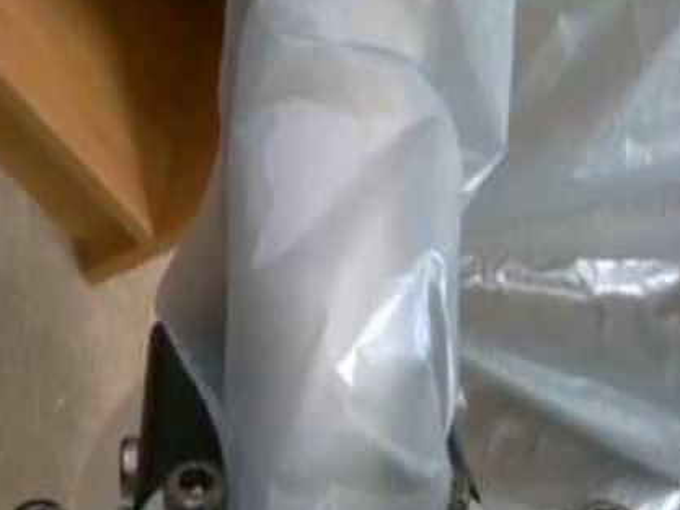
**Question:** Distance from camera to the point at [12, 478]: does it exceed 30 centimeters? (yes/no)
**Answer:** Yes.

**Question:** Estimate the distance between the camera and the point at [64, 417]. Reply in plain English.
**Answer:** The camera sees the point at [64, 417] at a depth of 49.3 centimeters.

**Question:** depth from camera for the point at [145, 25]
Reply in plain English.
**Answer:** As far as I can tell, the point at [145, 25] is 53.0 centimeters from the camera.

**Question:** Give the depth of the point at [43, 250] relative to the camera. Reply in plain English.
**Answer:** The point at [43, 250] appears at a camera distance of 50.1 centimeters.

**Question:** Kindly provide the distance between the point at [145, 25] and the point at [64, 417]. Reply in plain English.
**Answer:** The Euclidean distance from the point at [145, 25] to the point at [64, 417] measures 20.5 centimeters.

**Question:** what's the real distance the point at [17, 452] to the point at [46, 209]
Reply in plain English.
**Answer:** Taking depth into account, the point at [17, 452] and the point at [46, 209] are 12.3 centimeters apart.

